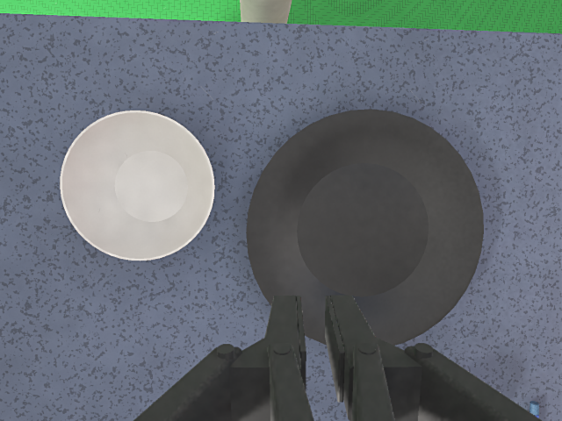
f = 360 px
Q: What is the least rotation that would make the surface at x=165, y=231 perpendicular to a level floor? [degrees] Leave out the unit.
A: 43
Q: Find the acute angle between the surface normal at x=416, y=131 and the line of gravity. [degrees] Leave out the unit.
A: 16
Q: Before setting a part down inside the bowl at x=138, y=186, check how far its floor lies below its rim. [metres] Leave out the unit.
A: 0.042
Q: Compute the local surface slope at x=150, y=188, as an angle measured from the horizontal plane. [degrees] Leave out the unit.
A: 0
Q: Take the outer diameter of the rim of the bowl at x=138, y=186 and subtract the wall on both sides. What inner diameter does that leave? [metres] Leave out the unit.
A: 0.130
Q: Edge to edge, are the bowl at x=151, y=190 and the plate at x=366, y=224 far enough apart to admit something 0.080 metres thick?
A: no
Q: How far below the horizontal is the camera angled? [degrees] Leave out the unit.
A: 84
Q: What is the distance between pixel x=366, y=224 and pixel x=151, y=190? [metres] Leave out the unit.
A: 0.224
